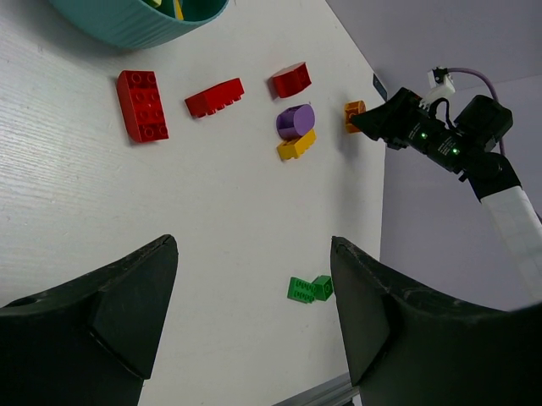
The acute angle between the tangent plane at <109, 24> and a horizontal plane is 87°.
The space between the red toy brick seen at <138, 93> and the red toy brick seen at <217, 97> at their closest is 47 millimeters.
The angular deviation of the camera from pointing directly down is 53°.
